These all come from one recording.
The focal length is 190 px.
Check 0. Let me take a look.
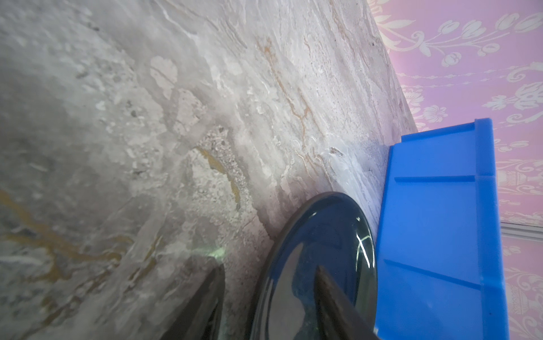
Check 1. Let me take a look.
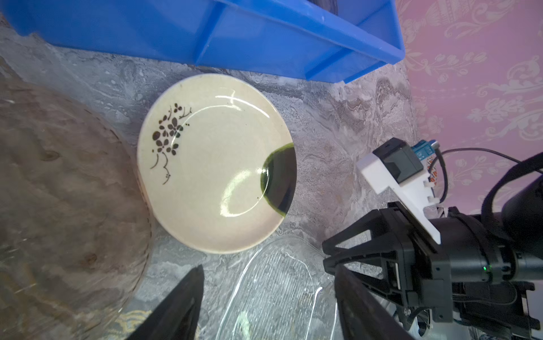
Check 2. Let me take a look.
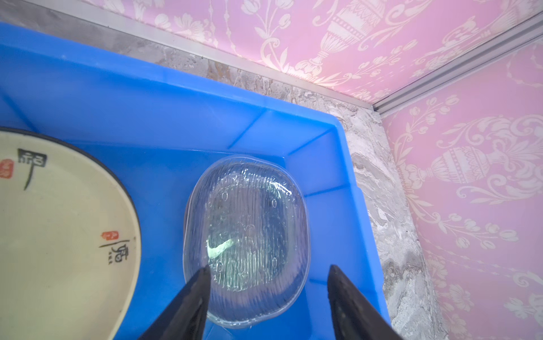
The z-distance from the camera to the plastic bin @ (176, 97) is 129 millimeters.
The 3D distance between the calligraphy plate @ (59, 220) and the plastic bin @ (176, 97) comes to 106 millimeters.
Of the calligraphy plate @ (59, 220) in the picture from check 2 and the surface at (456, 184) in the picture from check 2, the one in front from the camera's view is the calligraphy plate @ (59, 220) in the picture from check 2.
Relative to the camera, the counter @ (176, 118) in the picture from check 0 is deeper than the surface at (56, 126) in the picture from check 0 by 25 millimeters.
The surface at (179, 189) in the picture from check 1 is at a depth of 156 millimeters.
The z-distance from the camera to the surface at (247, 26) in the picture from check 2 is 271 millimeters.
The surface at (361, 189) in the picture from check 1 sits 332 millimeters from the camera.
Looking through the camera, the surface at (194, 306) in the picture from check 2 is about 76 millimeters away.
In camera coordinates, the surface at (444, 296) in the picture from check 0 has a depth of 163 millimeters.
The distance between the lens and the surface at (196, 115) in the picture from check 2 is 151 millimeters.
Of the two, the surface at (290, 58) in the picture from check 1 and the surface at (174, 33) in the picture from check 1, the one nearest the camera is the surface at (174, 33) in the picture from check 1.
